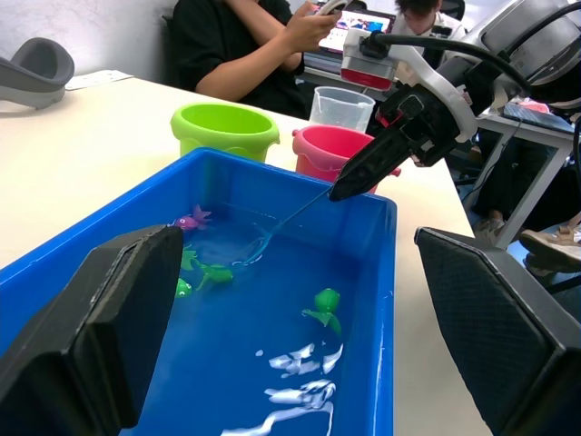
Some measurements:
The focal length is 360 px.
camera range to the point at (248, 165) = 0.308 m.
measured depth of the point at (390, 281) = 0.185 m.
the point at (261, 151) distance from viewpoint = 0.339 m.
camera-to-point at (182, 212) distance = 0.302 m.
deeper of the point at (319, 80) and the point at (190, 230) = The point at (319, 80).
